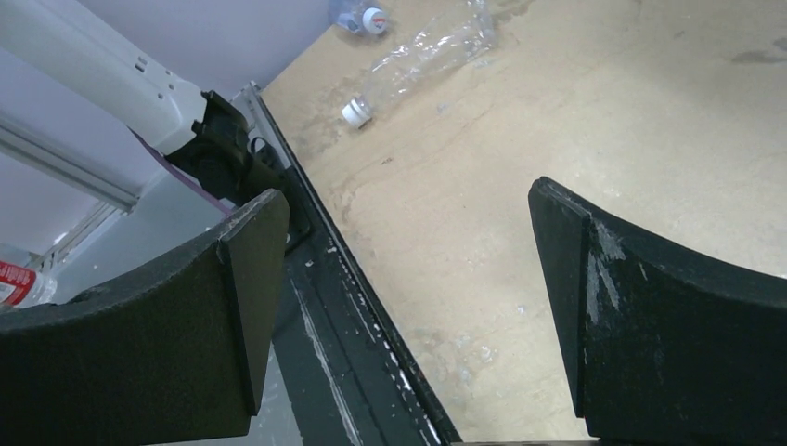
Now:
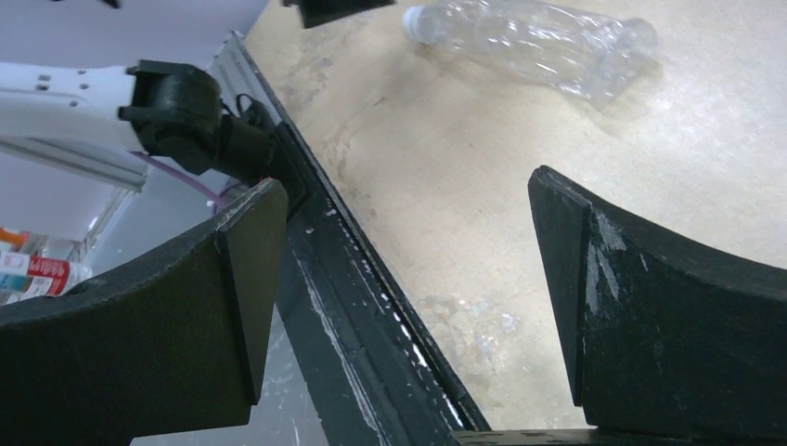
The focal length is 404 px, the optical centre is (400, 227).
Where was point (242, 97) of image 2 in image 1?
[258, 139]
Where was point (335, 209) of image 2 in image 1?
[336, 247]
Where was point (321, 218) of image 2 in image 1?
[322, 254]
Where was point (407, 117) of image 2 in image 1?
[411, 176]
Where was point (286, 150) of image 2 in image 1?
[299, 188]
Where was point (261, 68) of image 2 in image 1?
[280, 114]
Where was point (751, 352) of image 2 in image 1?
on the gripper
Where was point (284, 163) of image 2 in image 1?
[295, 200]
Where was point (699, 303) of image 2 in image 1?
on the gripper
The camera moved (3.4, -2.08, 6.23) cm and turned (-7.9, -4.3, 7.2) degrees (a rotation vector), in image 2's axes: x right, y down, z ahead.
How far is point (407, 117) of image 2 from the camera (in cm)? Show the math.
Same point in image 1: (411, 176)
Lens distortion: small
Without the rotation = (411, 176) rotated by (7.9, 4.3, -7.2) degrees = (432, 115)
Shift in x = 432 − 407 = 25 px
Pixels from centre = 432 − 400 = 32 px
Depth = (focal length × move right − pixels from centre × move ahead) / shift = (404 × 3.4 − 32 × 6.23) / 25 = (1373.6 − 199.36) / 25 = 1174.24 / 25 = 47.0 cm
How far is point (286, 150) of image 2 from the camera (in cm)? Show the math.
Same point in image 1: (299, 188)
Lens distortion: small
Without the rotation = (299, 188) rotated by (7.9, 4.3, -7.2) degrees = (321, 143)
Shift in x = 321 − 286 = 35 px
Pixels from centre = 321 − 400 = -79 px
Depth = (focal length × move right − pixels from centre × move ahead) / shift = (404 × 3.4 − (-79) × 6.23) / 35 = (1373.6 − (-492.17)) / 35 = 1865.77 / 35 = 53.3 cm
